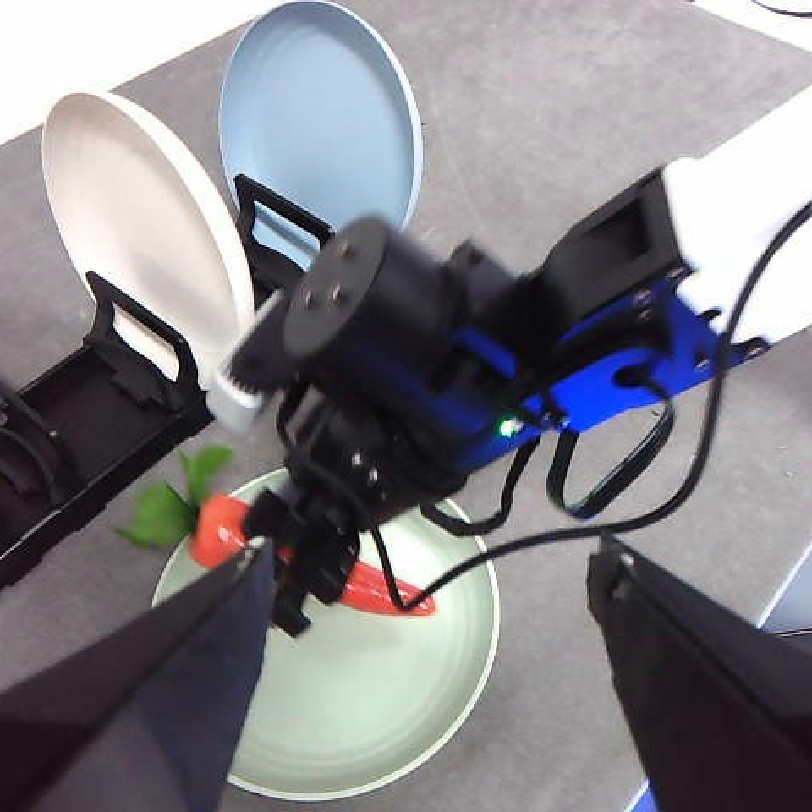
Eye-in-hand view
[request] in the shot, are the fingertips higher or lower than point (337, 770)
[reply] higher
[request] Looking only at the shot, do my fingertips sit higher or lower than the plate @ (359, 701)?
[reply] higher
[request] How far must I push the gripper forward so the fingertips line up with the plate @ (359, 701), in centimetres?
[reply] 23.1 centimetres
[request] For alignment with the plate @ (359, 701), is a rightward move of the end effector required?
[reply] no
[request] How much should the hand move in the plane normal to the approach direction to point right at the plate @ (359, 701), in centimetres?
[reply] 4.2 centimetres left, 23.3 centimetres down
